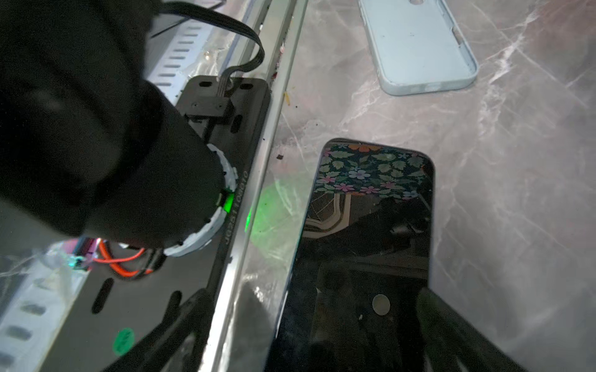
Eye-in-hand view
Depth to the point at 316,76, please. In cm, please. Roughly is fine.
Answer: 18 cm
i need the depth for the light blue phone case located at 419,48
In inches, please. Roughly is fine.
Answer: 7 in
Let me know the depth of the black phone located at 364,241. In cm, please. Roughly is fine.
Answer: 12 cm
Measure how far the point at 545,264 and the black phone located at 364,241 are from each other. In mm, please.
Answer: 95 mm
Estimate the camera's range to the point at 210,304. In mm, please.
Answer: 96 mm
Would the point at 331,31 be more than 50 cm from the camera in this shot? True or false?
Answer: False
